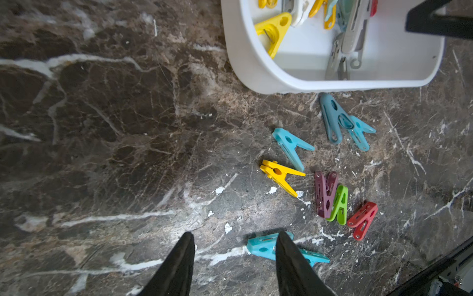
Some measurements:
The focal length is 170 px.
> Which is closest to the gripper fingers — the coral clothespin at [360, 221] or the white rounded plastic storage box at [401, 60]?
The coral clothespin.
> From this vantage point, how far off is the teal clothespin at [288, 141]? Report lengths in cm.
18.3 cm.
> Do we move right or left to line up with the teal clothespin at [288, 141]?
Right.
